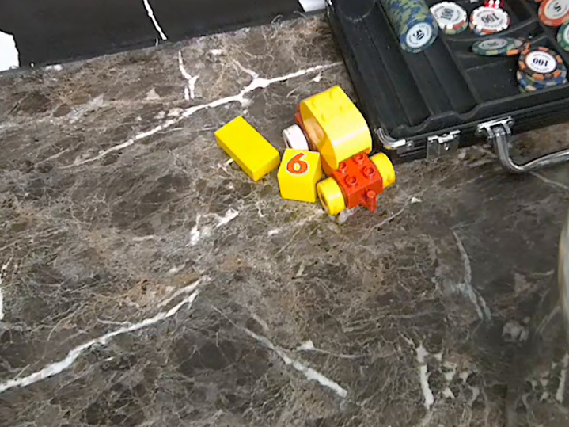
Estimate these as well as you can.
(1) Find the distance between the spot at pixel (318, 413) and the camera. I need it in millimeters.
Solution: Depth: 354mm.
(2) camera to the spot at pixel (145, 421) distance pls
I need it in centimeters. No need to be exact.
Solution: The camera is 37cm from the spot at pixel (145, 421).
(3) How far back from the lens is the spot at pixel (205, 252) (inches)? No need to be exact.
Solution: About 17in from the camera.
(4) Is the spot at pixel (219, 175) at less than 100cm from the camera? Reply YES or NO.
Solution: YES
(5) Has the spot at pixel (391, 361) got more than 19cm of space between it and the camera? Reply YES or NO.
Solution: YES
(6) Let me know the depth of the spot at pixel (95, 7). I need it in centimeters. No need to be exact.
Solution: Depth: 58cm.
